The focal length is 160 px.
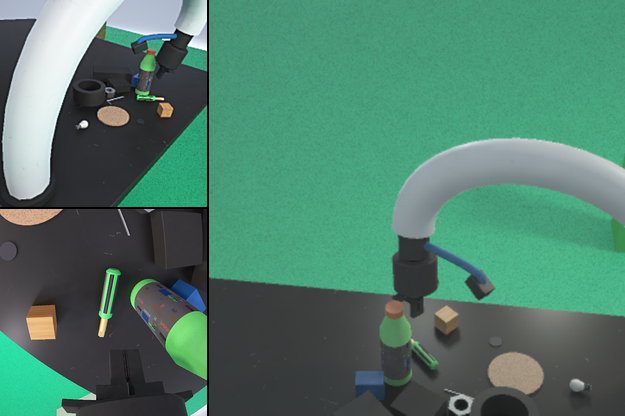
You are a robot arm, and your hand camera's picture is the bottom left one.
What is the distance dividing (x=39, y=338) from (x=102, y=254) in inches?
5.12

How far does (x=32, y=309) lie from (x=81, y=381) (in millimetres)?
177

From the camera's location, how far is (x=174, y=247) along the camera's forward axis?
6.36 inches

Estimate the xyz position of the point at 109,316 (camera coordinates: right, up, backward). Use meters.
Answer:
(0.008, -0.005, -0.201)

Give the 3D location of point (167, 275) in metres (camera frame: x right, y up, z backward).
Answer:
(0.093, 0.054, -0.209)

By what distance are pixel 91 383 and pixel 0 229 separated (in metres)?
0.303

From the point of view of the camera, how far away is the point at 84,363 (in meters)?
0.259

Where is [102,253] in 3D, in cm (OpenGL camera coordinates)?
(-0.1, 7.1, -17.9)

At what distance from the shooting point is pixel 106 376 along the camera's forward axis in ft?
0.939

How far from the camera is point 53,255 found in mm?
168

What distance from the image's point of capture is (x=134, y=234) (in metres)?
0.174

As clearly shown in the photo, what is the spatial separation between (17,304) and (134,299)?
15.6 centimetres

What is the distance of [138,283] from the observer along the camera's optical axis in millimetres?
205

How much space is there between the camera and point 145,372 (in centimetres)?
30.7

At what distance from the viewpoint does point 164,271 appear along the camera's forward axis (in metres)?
0.205

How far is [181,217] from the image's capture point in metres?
0.144

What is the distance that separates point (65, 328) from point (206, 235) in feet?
0.824
